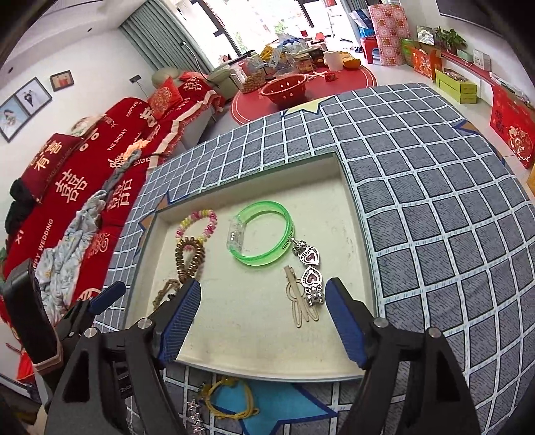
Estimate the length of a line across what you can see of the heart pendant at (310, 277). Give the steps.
Physical size ≈ 1.8 cm
Opposite edges: (301, 277), (322, 277)
Size in pixels = 322 − 301 = 21 px
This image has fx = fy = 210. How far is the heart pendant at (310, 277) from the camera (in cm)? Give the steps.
Depth = focal length × physical size / size in pixels = 210 × 1.8 / 21 = 18.0 cm
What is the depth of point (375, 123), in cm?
24.7
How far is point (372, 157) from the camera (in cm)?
21.8
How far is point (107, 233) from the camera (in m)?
0.80
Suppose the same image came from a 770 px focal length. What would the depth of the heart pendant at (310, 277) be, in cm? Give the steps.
Depth = focal length × physical size / size in pixels = 770 × 1.8 / 21 = 66.0 cm
